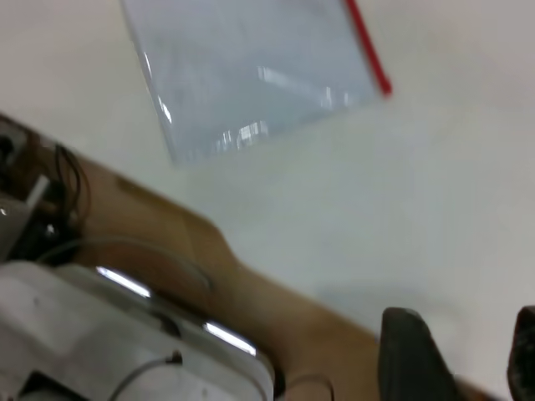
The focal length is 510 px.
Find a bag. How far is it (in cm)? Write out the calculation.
Position in the image: (243, 75)
Opposite edges: (148, 85), (359, 15)
Apparent size = √((359 − 148)² + (85 − 15)²) = 222 px
Actual size ≈ 23.3 cm
Distance = focal length × actual size / apparent size = 510 × 23.3 / 222 = 53.5 cm
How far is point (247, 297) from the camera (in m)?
1.355
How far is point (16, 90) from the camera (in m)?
0.556
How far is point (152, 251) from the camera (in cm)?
140.1
